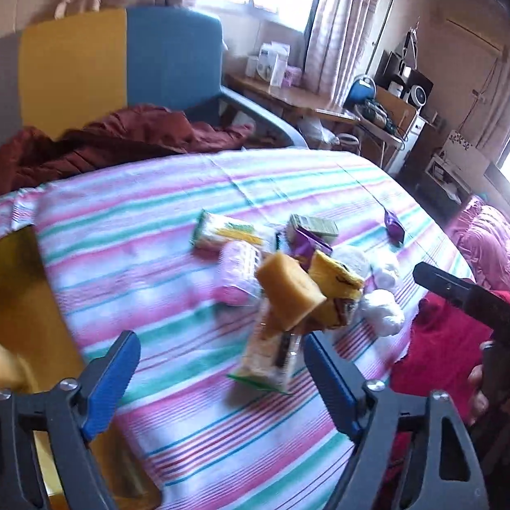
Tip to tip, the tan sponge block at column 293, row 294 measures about 5.8 centimeters.
